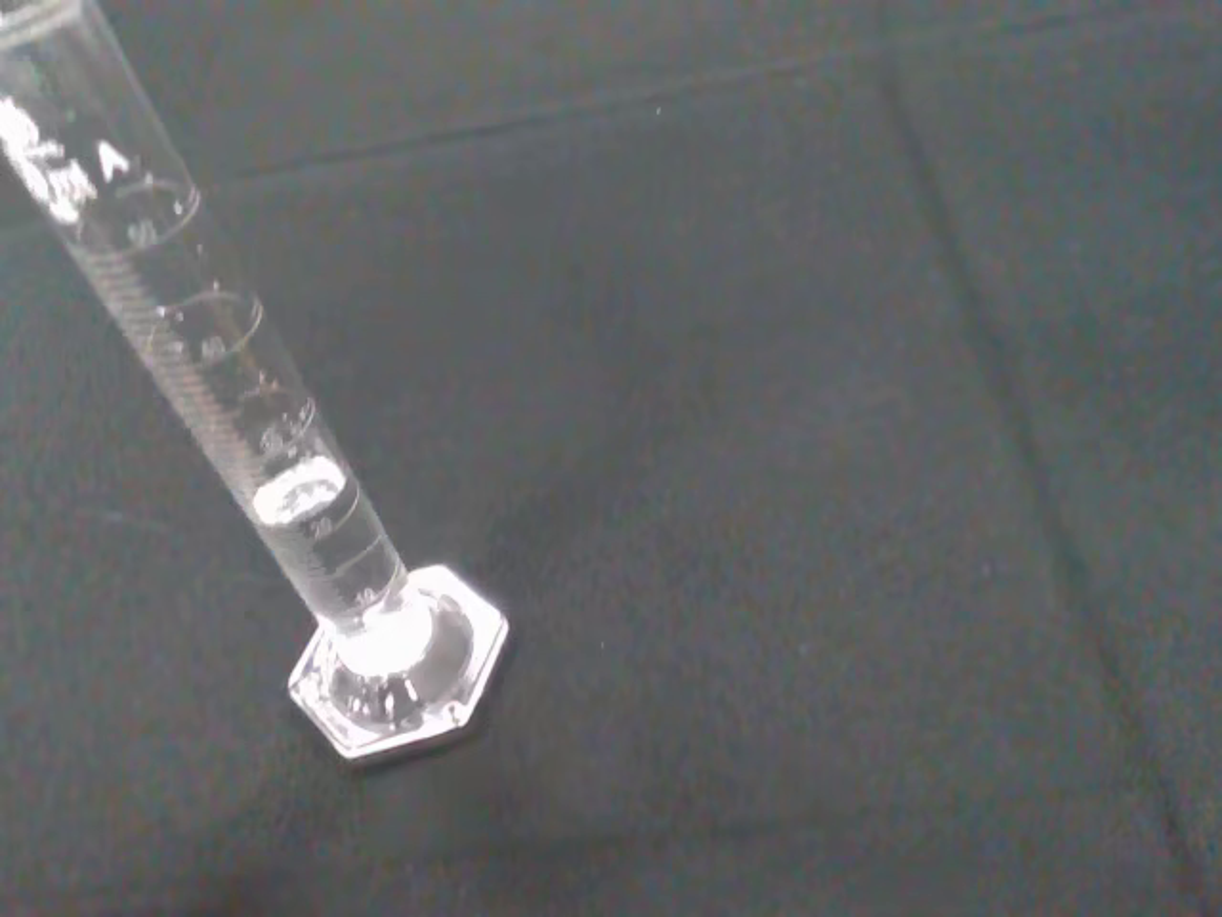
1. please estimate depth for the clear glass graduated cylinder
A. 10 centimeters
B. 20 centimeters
B
